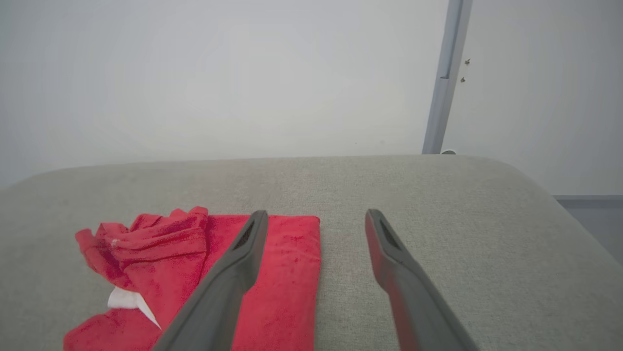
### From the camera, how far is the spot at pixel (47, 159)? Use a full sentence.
The spot at pixel (47, 159) lies at roughly 69.4cm from the camera.

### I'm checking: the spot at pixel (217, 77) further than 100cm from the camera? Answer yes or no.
no

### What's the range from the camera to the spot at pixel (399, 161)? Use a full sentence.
The z-distance from the camera to the spot at pixel (399, 161) is 39.3cm.

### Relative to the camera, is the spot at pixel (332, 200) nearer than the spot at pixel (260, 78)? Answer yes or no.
yes

